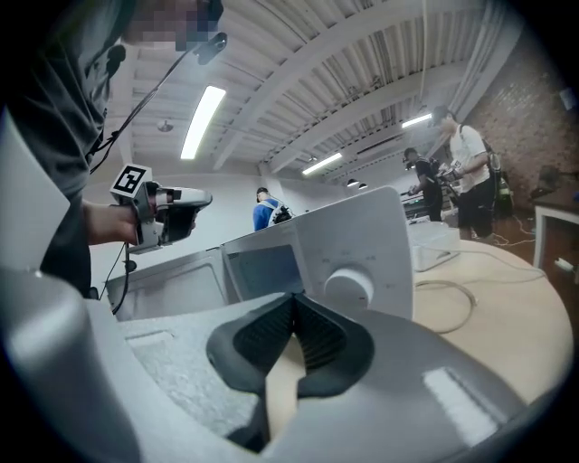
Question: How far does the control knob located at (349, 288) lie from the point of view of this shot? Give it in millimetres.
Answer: 101 mm.

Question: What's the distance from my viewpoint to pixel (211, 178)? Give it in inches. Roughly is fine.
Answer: 101 in.

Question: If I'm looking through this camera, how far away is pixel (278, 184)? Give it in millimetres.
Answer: 3815 mm.

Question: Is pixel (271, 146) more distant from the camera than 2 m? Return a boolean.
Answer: True

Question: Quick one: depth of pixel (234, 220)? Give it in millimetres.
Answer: 2871 mm.

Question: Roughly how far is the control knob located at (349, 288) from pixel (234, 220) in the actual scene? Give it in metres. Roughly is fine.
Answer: 3.08 m.

